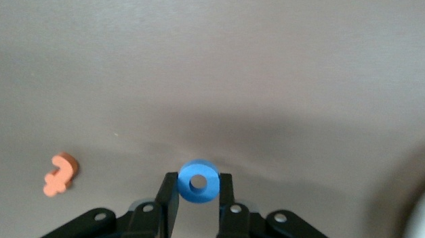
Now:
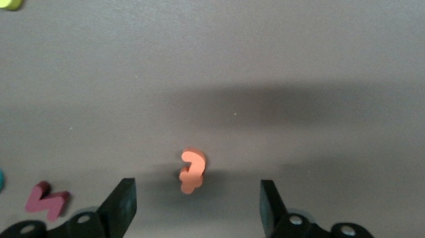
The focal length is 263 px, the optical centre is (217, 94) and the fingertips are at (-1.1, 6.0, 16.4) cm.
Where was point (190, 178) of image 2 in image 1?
[55, 181]
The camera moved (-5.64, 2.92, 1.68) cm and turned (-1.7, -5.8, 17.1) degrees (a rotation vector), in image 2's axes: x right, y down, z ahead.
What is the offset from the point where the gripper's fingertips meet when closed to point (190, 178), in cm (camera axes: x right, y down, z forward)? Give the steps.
Match in image 1: (55, 181)
Lens distortion: small
Without the rotation = (55, 181) rotated by (1.7, 5.8, -17.1) degrees = (120, 206)
Parallax in x = 120 − 190 = -70 px
Pixels from centre = 120 − 217 = -97 px
Depth = (focal length × move right − pixels from centre × move ahead) ÷ parallax = (263 × (-5.64) − (-97) × 1.68) ÷ (-70) = (-1483.32 − (-162.96)) ÷ (-70) = -1320.36 ÷ (-70) = 18.9 cm
Right of the camera = (x − centre x) × depth ÷ focal length = (190 − 217) × 18.9 ÷ 263 = -1.9 cm
Down from the camera = (y − centre y) × depth ÷ focal length = (178 − 94) × 18.9 ÷ 263 = 6.0 cm
Offset = (right, down, depth) − fingertips = (-1.9, 6.0, 18.9) − (-1.1, 6.0, 16.4) = (-0.8, 0.0, 2.5) cm
Between the fingers? no
